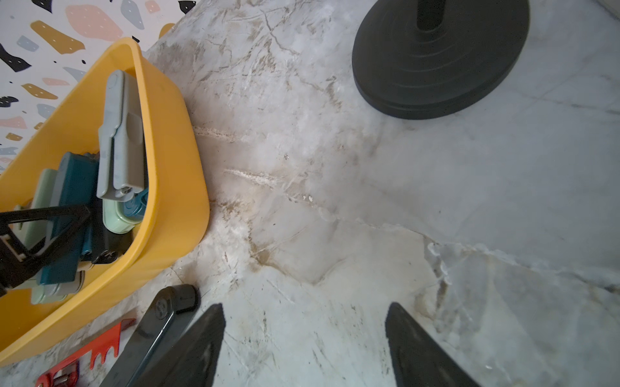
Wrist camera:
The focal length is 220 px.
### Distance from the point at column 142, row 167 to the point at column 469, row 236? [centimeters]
29

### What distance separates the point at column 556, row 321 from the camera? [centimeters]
11

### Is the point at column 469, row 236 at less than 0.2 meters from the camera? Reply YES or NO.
YES

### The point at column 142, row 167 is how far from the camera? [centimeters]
22

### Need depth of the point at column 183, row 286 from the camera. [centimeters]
20

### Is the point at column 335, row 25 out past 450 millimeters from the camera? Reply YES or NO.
NO

